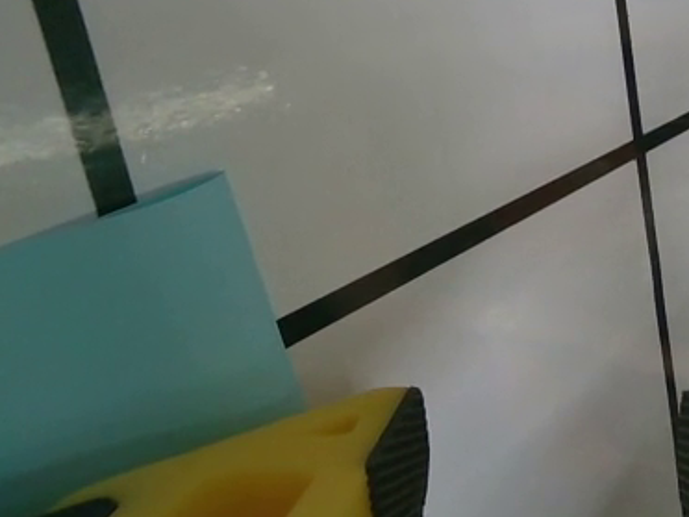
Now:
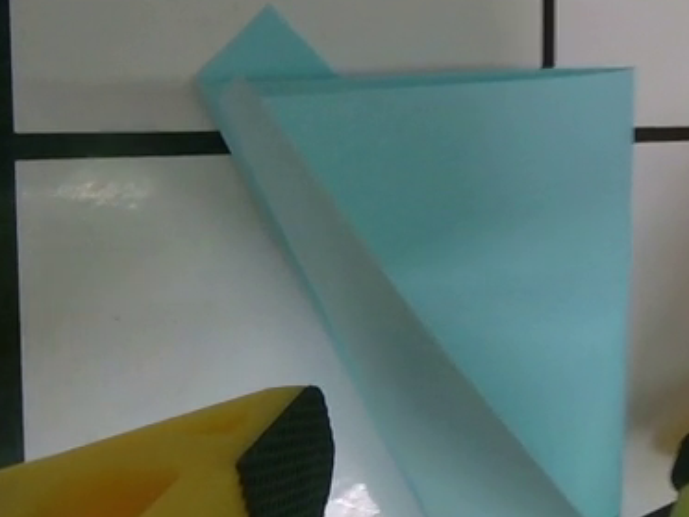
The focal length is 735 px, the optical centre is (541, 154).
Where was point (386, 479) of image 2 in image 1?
out of view
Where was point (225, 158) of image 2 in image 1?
out of view
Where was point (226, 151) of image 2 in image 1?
out of view
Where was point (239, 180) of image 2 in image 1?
out of view
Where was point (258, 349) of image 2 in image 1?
out of view
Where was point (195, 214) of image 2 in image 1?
out of view
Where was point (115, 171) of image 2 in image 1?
out of view
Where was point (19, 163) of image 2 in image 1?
out of view
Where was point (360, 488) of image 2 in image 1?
out of view
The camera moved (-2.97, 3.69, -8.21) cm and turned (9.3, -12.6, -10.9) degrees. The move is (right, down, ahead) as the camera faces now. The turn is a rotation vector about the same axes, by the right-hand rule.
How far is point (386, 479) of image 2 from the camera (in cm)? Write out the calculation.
Match in image 1: out of view, so can't triangulate
Depth by eye ≈ 14.3 cm
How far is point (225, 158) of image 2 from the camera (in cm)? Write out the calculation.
Match in image 1: out of view, so can't triangulate
Depth by eye ≈ 12.2 cm
